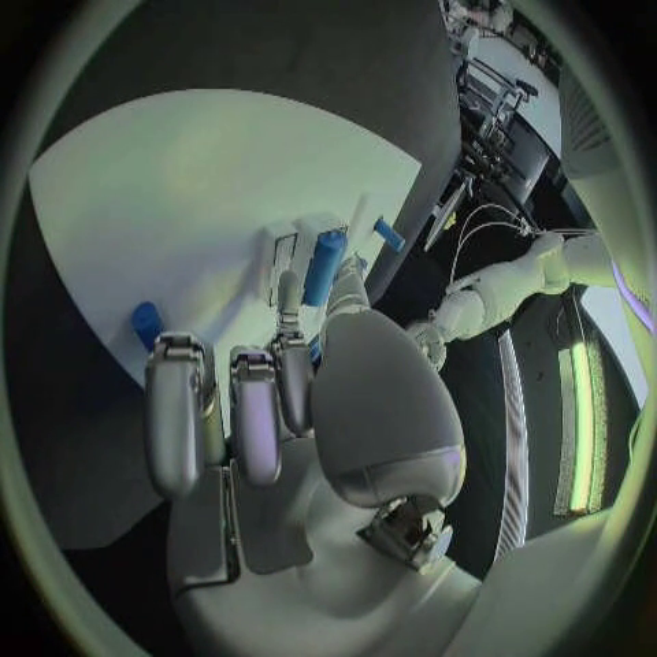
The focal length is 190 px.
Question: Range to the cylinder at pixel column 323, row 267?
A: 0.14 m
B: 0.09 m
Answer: A

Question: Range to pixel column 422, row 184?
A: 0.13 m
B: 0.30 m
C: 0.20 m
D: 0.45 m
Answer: B

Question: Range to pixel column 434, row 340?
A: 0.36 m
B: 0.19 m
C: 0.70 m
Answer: A

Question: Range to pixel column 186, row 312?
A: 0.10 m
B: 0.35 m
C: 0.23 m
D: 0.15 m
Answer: A

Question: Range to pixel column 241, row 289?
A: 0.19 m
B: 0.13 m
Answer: B

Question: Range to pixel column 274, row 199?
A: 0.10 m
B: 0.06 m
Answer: A

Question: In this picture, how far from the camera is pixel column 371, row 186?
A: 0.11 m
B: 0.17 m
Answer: B

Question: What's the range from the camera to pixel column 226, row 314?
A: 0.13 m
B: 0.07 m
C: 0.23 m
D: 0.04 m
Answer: A

